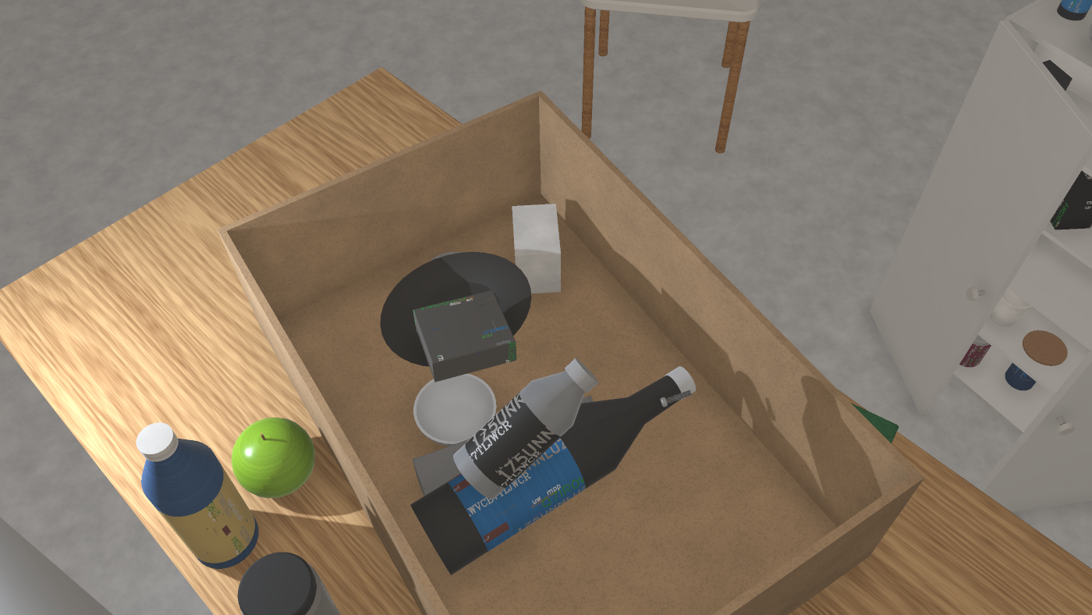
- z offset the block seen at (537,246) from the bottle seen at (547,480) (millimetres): 204
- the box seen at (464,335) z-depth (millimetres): 896
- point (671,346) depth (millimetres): 1055
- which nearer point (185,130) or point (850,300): point (850,300)
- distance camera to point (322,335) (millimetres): 1070
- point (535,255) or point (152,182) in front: point (535,255)
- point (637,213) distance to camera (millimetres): 987
